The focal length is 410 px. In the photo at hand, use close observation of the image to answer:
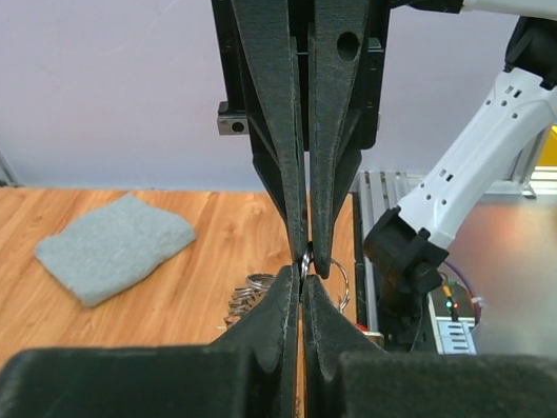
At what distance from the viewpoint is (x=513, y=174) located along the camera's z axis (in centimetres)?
73.3

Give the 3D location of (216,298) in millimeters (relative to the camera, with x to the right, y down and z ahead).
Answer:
(-87, 127, 582)

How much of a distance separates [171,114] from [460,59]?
0.497 meters

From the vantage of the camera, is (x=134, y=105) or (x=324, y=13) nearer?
(x=324, y=13)

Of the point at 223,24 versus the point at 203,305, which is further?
the point at 203,305

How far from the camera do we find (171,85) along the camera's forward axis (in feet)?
2.353

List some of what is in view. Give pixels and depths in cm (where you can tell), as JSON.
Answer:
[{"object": "grey cloth square", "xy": [112, 247], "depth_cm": 64.2}, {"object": "thin silver keyring", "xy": [343, 283]}]

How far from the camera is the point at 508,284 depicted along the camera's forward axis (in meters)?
0.567

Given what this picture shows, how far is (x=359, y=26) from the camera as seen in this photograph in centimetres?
14.1

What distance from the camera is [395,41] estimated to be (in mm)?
640

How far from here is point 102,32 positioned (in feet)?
2.204

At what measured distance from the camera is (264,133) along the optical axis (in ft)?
0.541

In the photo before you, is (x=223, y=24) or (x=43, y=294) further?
(x=43, y=294)

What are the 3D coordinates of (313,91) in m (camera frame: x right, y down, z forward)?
(0.012, -0.041, 0.145)

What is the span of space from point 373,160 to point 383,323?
0.354 meters

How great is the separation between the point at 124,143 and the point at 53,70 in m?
0.163

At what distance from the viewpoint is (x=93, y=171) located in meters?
0.848

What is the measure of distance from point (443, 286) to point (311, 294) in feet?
1.670
